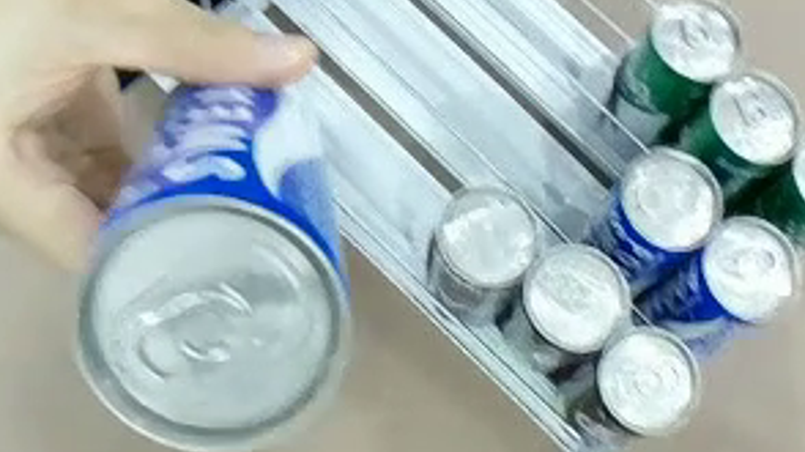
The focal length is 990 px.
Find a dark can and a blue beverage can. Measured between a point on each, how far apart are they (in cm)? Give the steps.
Dark can: pixel (691, 45), depth ≈ 49.3 cm
Blue beverage can: pixel (746, 275), depth ≈ 47.1 cm
Difference in the image plane ≈ 12.4 cm
Depth difference = 49.3 - 47.1 = 2.2 cm
Total distance = √(difference in the image plane² + depth difference²) = √(12.4² + 2.2²) = 12.6 cm
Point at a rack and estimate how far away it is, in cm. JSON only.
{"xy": [472, 42], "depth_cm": 62.9}
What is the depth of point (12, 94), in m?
0.275
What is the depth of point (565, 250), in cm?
48.2
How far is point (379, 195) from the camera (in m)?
0.607
